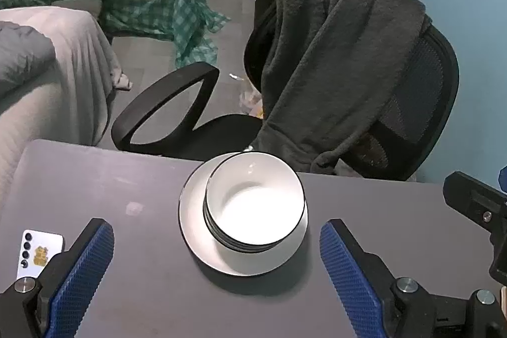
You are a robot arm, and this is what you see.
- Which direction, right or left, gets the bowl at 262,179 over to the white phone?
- left
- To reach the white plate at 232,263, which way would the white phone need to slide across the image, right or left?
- right
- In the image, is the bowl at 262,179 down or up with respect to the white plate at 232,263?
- up
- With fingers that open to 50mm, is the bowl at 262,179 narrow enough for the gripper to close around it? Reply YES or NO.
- NO
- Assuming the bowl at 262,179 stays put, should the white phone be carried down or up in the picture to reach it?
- up
